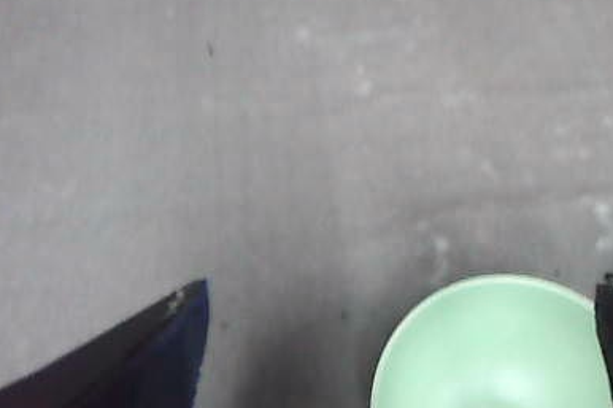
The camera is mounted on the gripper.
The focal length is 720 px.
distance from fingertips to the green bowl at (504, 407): 31.7 cm.
